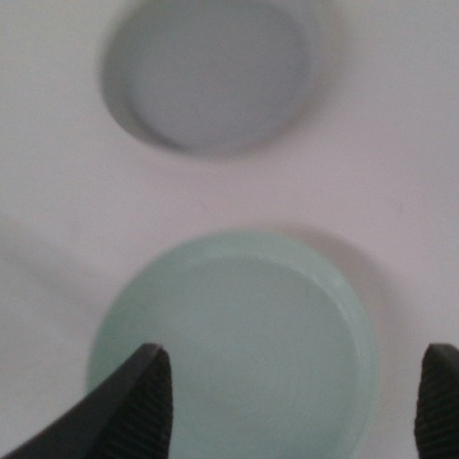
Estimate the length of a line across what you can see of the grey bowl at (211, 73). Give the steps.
Real span ≈ 19.0 cm
Edge pixels: (100, 79), (321, 79)
Apparent span = 321 - 100 = 221 px
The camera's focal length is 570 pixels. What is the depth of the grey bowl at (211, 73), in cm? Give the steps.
Depth = focal length × real span / apparent span = 570 × 19.0 / 221 = 49.0 cm
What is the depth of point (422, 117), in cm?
42.4
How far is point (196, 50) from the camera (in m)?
0.494
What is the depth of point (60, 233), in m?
0.444
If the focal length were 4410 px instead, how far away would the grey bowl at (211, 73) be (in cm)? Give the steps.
Depth = focal length × real span / apparent span = 4410 × 19.0 / 221 = 379.1 cm
